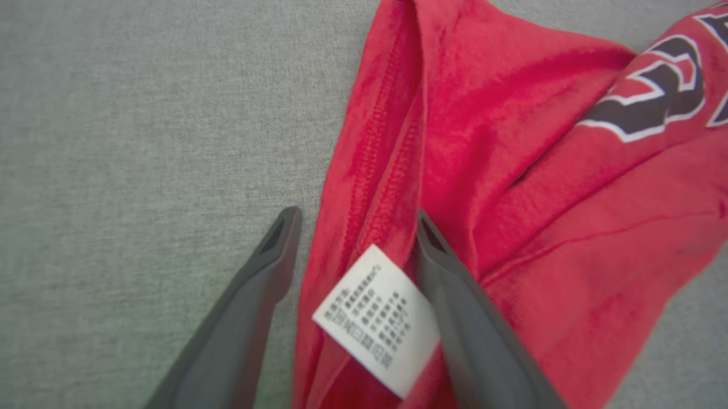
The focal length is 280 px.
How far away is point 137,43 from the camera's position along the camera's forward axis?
0.405 feet

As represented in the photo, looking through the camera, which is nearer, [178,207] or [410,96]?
[178,207]

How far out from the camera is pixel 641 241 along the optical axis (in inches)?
4.03

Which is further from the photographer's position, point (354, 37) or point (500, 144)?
point (354, 37)

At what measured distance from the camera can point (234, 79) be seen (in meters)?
0.120

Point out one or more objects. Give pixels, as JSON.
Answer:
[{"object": "white care label", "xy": [377, 318]}]

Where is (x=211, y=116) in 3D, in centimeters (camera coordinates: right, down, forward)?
(-6.0, -3.3, 11.1)

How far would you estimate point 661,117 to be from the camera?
0.115 metres

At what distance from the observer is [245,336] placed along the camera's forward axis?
62 millimetres

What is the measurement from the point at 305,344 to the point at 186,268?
1.81 inches

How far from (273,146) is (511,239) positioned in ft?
0.315

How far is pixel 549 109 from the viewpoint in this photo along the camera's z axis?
123 mm

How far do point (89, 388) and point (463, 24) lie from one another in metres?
0.203

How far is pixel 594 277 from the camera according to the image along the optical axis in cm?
9.8

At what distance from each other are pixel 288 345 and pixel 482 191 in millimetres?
85

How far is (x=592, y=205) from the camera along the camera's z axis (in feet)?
0.346

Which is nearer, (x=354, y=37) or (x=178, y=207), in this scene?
(x=178, y=207)

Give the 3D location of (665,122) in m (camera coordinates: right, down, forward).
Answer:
(0.135, -0.033, 0.116)
